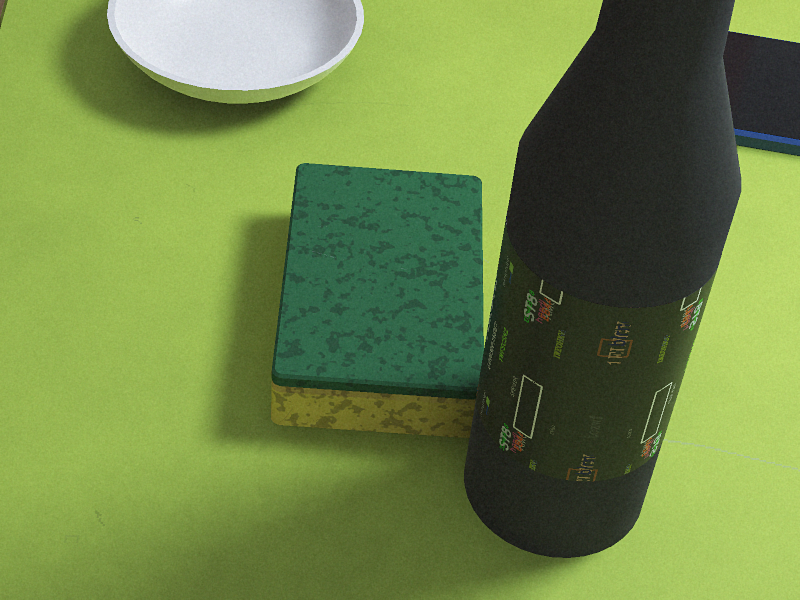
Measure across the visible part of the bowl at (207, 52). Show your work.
Actual span ≈ 9.1 cm
Edges: (124, 52), (349, 52)
Span in the image = 349 − 124 = 225 px
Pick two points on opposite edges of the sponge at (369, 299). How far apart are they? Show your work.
Actual span ≈ 6.9 cm
Edges: (281, 293), (482, 308)
Span in the image = √((482 − 281)² + (308 − 293)²) = 202 px
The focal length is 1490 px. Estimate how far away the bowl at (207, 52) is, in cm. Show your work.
Depth = focal length × actual span ÷ span in the image = 1490 × 9.1 ÷ 225 = 60.3 cm
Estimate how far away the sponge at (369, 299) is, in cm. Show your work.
Depth = focal length × actual span ÷ span in the image = 1490 × 6.9 ÷ 202 = 50.9 cm
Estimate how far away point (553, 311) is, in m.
0.40
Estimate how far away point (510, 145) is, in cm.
61.5
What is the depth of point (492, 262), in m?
0.57
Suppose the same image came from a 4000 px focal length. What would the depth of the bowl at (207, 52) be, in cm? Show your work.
Depth = focal length × actual span ÷ span in the image = 4000 × 9.1 ÷ 225 = 161.8 cm
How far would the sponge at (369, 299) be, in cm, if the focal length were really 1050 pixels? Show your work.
Depth = focal length × actual span ÷ span in the image = 1050 × 6.9 ÷ 202 = 35.9 cm
